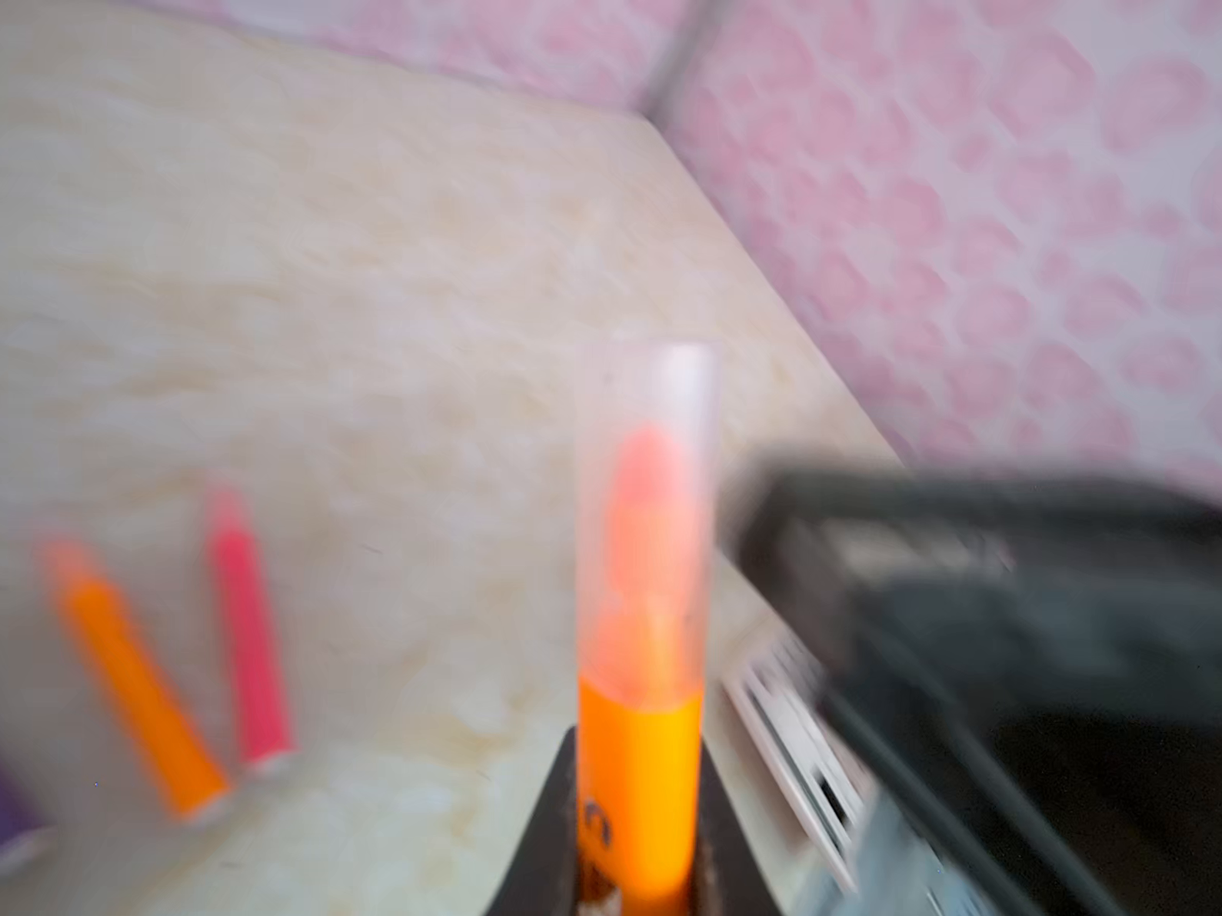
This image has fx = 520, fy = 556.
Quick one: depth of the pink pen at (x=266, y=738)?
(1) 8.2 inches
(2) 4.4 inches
1
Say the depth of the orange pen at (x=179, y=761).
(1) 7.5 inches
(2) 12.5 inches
1
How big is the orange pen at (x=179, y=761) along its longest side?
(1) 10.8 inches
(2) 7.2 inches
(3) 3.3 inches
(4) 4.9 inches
4
